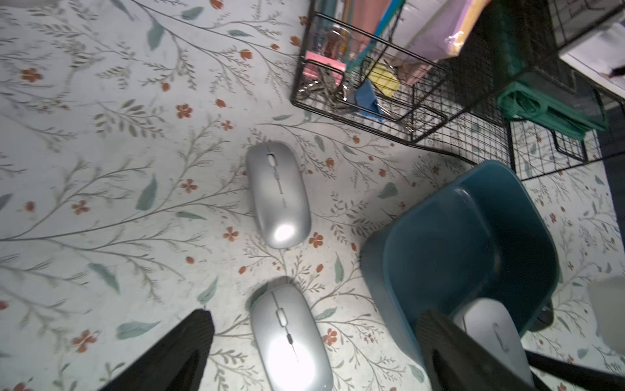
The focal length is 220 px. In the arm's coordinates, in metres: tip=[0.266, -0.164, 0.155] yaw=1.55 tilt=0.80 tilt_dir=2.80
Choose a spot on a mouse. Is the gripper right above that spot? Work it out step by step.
Mouse: pixel (289, 342)
Where the gripper would land: (268, 285)
Offset right in the picture ≈ 0.018 m
Offset up in the picture ≈ -0.045 m
Picture right, in the arm's axes = (cos(yaw), sin(yaw)) = (cos(1.55), sin(1.55)) = (0.021, 1.000)
Picture up, in the arm's axes = (-sin(yaw), cos(yaw)) = (-1.000, 0.021)
Move = offset right × picture right + offset up × picture up = 0.018 × (0.021, 1.000) + (-0.045) × (-1.000, 0.021) = (0.045, 0.017) m
Goal = tip + move = (0.266, -0.164) + (0.045, 0.017) = (0.311, -0.147) m
Length of the move = √(0.045² + 0.017²) = 0.048 m
Lined up (within 0.02 m)? 0.048 ≥ 0.02, so no
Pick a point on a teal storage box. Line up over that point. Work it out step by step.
Teal storage box: pixel (469, 246)
Where the gripper would land: (268, 285)
Offset right in the picture ≈ 0.284 m
Offset up in the picture ≈ 0.042 m
Picture right, in the arm's axes = (cos(yaw), sin(yaw)) = (cos(1.55), sin(1.55)) = (0.021, 1.000)
Picture up, in the arm's axes = (-sin(yaw), cos(yaw)) = (-1.000, 0.021)
Move = offset right × picture right + offset up × picture up = 0.284 × (0.021, 1.000) + 0.042 × (-1.000, 0.021) = (-0.036, 0.285) m
Goal = tip + move = (0.266, -0.164) + (-0.036, 0.285) = (0.230, 0.121) m
Length of the move = √((-0.036)² + 0.285²) = 0.287 m
Lined up to begin with (within 0.02 m)? 0.287 ≥ 0.02, so no
